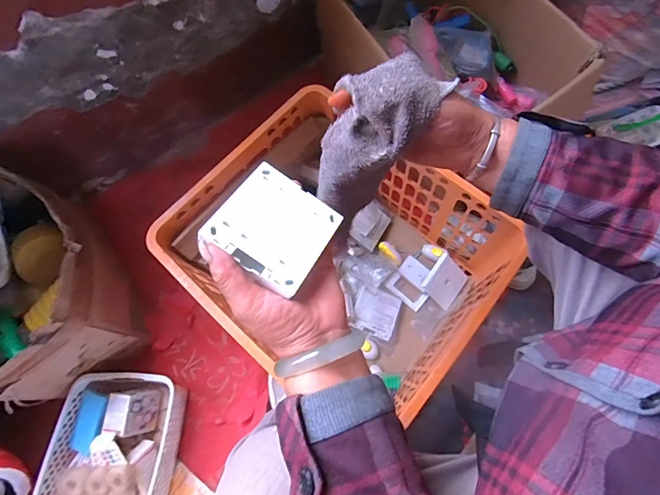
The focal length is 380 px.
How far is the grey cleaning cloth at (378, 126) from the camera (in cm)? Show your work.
Endpoints: (418, 57), (316, 194)
Actual size ~ 15.2 cm
Apparent size = sqrt((418 - 316)**2 + (194 - 57)**2) = 171 px
Depth = focal length * actual size / apparent size = 380 * 15.2 / 171 = 33.8 cm
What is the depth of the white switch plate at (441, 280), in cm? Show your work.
Endpoints: (444, 250), (444, 310)
Actual size ~ 12.2 cm
Apparent size = 310 - 250 = 60 px
Depth = focal length * actual size / apparent size = 380 * 12.2 / 60 = 77.3 cm
